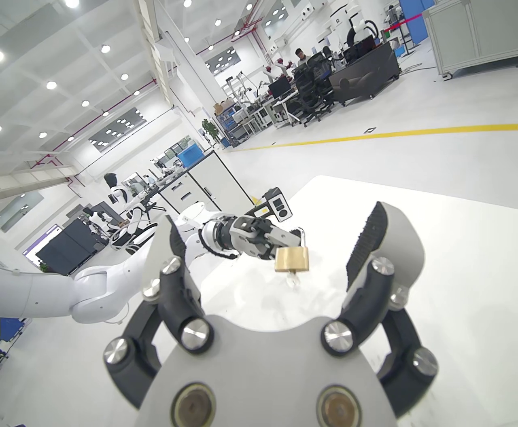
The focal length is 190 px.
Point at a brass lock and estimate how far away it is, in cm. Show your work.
Location: (291, 259)
Endpoints: (275, 252), (308, 250)
Size in pixels = √((308 − 275)² + (252 − 250)²) = 33 px
Actual size ≈ 4.7 cm
Depth = focal length × actual size ÷ size in pixels = 190 × 4.7 ÷ 33 = 27.1 cm
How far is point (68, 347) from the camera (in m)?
2.530
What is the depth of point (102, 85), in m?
4.706
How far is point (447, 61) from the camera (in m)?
2.040
